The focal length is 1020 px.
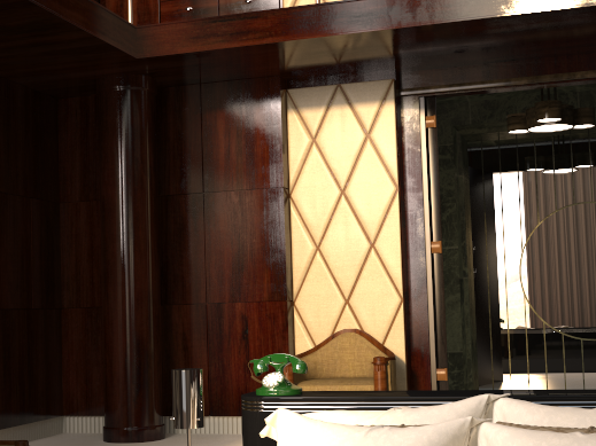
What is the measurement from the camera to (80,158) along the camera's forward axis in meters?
5.81

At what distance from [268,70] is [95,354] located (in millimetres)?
1859

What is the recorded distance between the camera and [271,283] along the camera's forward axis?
5.44m

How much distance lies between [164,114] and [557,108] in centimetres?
221

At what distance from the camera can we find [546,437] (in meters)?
2.34

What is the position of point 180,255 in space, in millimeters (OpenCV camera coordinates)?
(-647, 178, 5597)

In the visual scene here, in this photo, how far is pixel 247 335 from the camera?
5.46 meters

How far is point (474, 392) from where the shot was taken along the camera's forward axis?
314 centimetres

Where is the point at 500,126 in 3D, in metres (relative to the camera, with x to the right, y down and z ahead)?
(1.37, -0.65, 6.97)

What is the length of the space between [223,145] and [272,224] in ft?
1.72

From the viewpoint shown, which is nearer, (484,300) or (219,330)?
(219,330)

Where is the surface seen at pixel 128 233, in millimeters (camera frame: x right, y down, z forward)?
(-888, 54, 5285)

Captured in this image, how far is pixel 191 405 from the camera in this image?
3087mm

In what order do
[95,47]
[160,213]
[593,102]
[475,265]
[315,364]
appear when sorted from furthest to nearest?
[475,265] → [593,102] → [160,213] → [315,364] → [95,47]

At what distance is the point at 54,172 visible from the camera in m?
5.79

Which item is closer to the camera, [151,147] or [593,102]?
[151,147]

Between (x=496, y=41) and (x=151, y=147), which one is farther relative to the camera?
(x=151, y=147)

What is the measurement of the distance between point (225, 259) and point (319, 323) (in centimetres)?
62

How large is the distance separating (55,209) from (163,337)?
0.98 metres

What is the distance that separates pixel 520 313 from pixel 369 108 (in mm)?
2316

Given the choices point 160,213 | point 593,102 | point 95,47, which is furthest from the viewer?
point 593,102

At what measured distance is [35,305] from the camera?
18.0 feet

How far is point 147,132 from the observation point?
17.7ft
